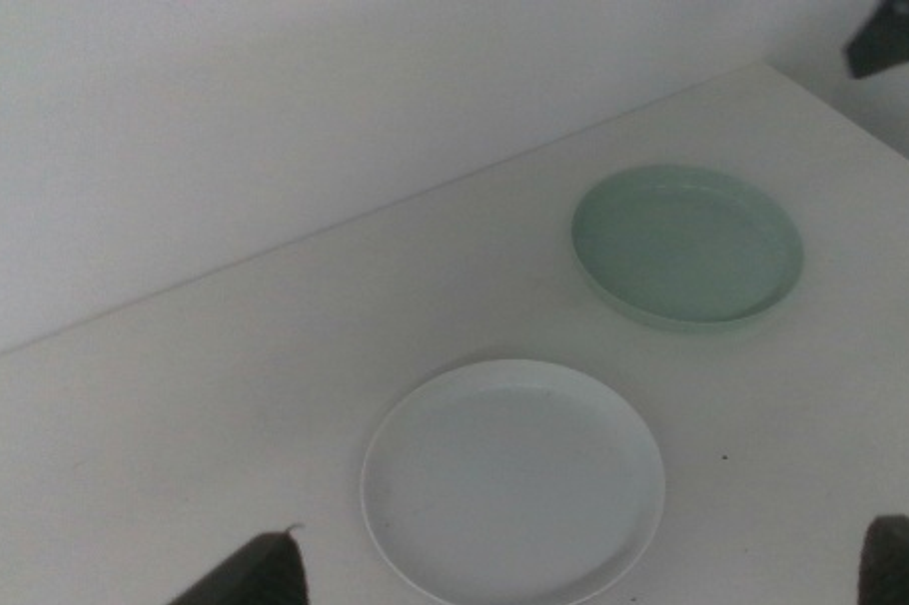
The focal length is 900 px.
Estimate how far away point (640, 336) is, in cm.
65.9
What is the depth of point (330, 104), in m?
0.65
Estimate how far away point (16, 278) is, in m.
0.59
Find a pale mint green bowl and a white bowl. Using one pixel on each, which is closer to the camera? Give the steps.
Pale mint green bowl: at (690, 244), depth ≈ 71.7 cm
White bowl: at (512, 486), depth ≈ 57.4 cm
Compare the depths: 57.4 < 71.7
Closer to the camera: white bowl
